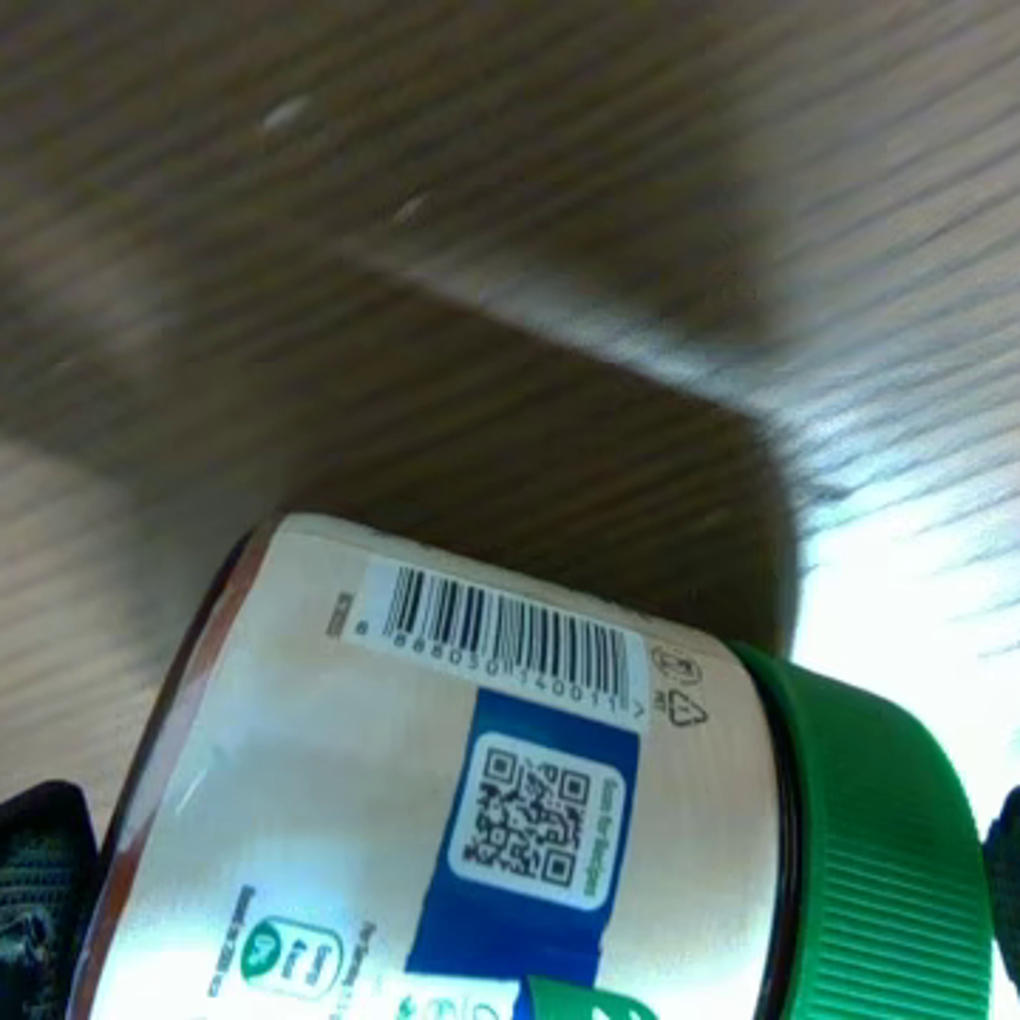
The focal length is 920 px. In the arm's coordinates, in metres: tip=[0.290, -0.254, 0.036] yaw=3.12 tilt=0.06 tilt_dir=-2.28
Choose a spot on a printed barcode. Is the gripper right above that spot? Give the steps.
Printed barcode: at (565, 661)
Spot straight below the gripper: (523, 836)
Gap right in the image ≈ 0.005 m
Gap up in the image ≈ 0.019 m
Image right, in the arm's axes = (cos(yaw), sin(yaw)) = (cos(3.12), sin(3.12)) = (-1.000, 0.022)
Image up, in the arm's axes = (-sin(yaw), cos(yaw)) = (-0.022, -1.000)
Move = gap right · image right + gap up · image up = 0.005 · (-1.000, 0.022) + 0.019 · (-0.022, -1.000) = (-0.005, -0.019) m
Goal = tip + move = (0.290, -0.254) + (-0.005, -0.019) = (0.285, -0.273) m
Length of the move = √((-0.005)² + (-0.019)²) = 0.01965 m
Lined up (within 0.02 m)? 0.01965 < 0.02, so yes
